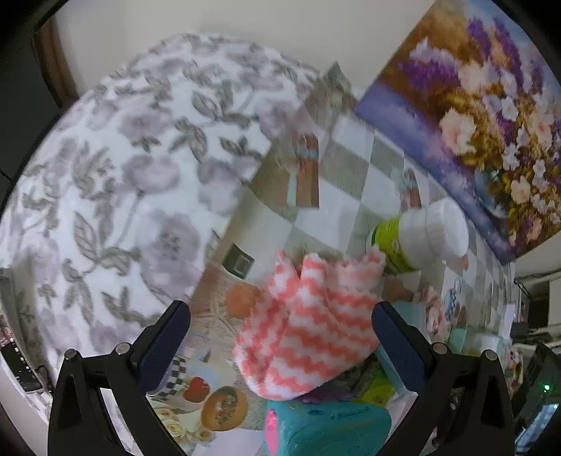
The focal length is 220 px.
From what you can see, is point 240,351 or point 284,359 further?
point 240,351

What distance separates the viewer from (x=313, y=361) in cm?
12.7

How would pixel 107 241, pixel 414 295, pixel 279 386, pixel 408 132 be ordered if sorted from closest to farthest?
pixel 279 386 < pixel 107 241 < pixel 414 295 < pixel 408 132

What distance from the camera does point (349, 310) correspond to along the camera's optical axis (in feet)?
0.541

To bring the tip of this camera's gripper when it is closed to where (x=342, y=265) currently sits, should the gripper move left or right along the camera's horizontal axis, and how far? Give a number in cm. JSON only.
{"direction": "right", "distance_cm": 6.0}

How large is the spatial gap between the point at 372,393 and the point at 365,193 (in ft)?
0.730

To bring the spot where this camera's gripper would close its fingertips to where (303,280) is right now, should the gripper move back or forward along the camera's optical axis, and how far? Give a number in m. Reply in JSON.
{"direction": "forward", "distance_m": 0.022}

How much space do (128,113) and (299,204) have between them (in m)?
0.239

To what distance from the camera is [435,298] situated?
206mm

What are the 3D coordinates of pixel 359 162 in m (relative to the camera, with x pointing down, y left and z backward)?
(-0.099, -0.101, -0.247)

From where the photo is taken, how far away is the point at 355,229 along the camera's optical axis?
22.1 cm

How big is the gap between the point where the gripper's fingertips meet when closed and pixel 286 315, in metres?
0.044

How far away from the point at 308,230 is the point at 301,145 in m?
0.094

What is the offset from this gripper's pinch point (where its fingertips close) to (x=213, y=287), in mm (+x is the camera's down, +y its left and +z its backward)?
(0, 50, -23)

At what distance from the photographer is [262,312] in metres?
0.170

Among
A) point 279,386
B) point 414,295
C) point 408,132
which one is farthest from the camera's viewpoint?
point 408,132

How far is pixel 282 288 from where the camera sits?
15.3 centimetres

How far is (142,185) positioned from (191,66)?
21.0cm

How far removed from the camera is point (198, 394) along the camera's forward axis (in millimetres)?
137

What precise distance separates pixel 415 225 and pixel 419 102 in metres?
0.215

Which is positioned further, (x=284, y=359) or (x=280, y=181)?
(x=280, y=181)

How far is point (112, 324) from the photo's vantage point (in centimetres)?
13.6

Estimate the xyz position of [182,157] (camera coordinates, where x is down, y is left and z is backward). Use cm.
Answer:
(-8.3, 9.7, -18.8)

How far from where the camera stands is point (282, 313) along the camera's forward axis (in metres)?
0.168

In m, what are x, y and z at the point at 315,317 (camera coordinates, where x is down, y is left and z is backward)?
(0.052, -0.024, -0.138)

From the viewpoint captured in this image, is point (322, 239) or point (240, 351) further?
point (322, 239)

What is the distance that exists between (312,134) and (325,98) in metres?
0.082
